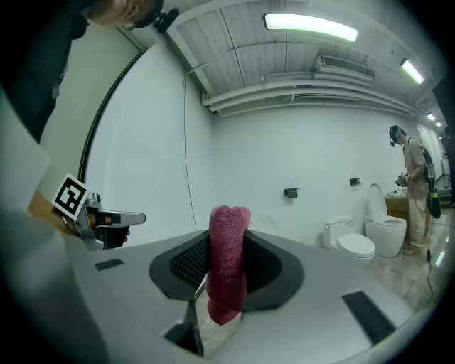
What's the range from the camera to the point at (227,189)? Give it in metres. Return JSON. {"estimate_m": 1.68}
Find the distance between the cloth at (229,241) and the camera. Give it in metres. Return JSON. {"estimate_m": 0.09}
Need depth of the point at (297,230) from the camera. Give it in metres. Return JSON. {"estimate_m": 1.29}
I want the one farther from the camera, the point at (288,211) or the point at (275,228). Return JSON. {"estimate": "point at (288,211)"}
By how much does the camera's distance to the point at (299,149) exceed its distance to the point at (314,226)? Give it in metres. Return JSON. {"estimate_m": 0.20}
